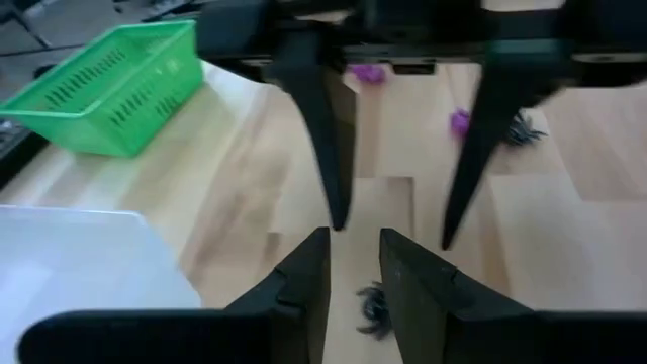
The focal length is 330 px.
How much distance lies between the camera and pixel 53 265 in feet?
0.716

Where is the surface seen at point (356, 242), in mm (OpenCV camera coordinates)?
(17, 32, 186)

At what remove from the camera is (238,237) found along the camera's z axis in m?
0.205

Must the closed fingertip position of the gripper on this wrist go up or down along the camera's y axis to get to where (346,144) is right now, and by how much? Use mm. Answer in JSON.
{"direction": "up", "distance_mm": 39}

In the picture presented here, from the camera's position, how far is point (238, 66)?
0.166 metres

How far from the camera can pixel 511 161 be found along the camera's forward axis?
0.201 meters

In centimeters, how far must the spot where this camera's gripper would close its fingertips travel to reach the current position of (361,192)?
10.1

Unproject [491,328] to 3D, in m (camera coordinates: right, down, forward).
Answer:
(0.024, 0.021, 0.047)

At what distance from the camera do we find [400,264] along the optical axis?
8.3 centimetres

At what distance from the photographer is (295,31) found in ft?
0.457

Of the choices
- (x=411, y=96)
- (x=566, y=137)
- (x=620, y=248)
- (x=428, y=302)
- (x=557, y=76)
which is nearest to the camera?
(x=428, y=302)

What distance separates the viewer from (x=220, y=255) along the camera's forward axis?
7.83 inches

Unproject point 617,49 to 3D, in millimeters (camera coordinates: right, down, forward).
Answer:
(92, -43, 103)

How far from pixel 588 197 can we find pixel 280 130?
0.208 metres

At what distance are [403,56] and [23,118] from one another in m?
0.305

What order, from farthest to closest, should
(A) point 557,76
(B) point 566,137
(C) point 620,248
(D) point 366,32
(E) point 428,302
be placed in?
(B) point 566,137 > (C) point 620,248 > (D) point 366,32 > (A) point 557,76 > (E) point 428,302

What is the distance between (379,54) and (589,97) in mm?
177

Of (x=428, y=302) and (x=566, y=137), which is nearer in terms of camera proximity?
(x=428, y=302)

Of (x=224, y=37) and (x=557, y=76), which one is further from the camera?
(x=224, y=37)

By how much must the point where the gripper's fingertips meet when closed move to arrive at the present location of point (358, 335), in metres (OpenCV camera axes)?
(0.005, 0.051, 0.043)

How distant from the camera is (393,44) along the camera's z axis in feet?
0.432

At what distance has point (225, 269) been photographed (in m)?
0.191

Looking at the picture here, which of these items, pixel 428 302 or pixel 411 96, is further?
pixel 411 96

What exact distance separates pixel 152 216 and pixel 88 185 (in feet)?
0.288

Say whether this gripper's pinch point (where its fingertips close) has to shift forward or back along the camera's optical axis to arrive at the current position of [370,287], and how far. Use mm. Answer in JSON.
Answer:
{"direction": "forward", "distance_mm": 57}

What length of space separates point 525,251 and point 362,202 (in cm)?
9.0

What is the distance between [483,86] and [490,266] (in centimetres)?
9.2
